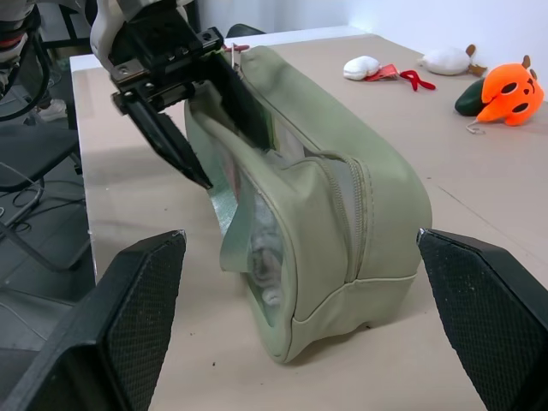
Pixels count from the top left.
Point x=355, y=19 sits deeper in the scene than point x=114, y=307, by 91.0 centimeters.
Point x=276, y=354 sits deeper in the scene than point x=413, y=211, by 3.1 centimeters.
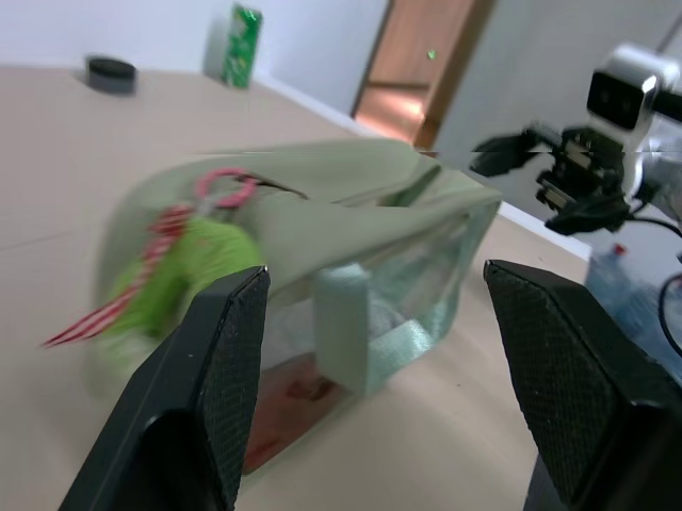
Point x=266, y=208 sits deeper in the scene than point x=588, y=470, by 11.3 centimeters.
Point x=447, y=169 sits deeper in the scene than point x=423, y=209, by 5.8 centimeters.
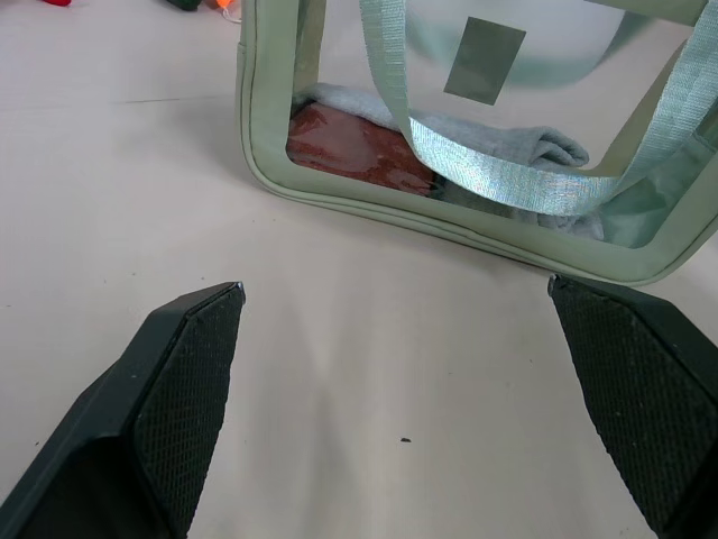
Point x=322, y=325 sits deeper in the scene than point x=568, y=320, by 9.9 centimeters.
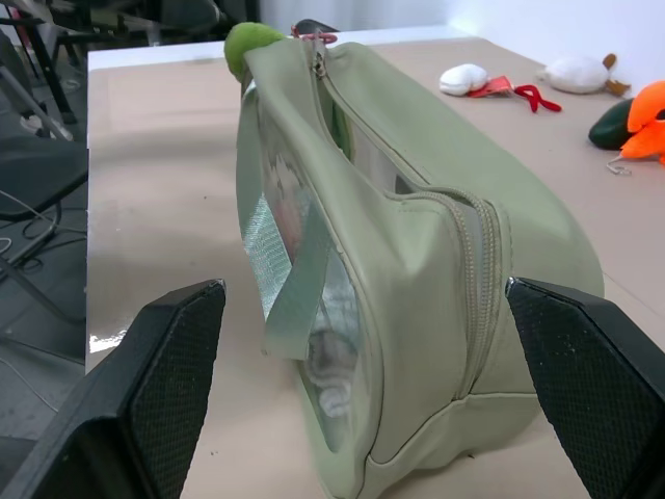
Point x=91, y=244 sits deeper in the scene than point x=548, y=350, by 24.9 centimeters.
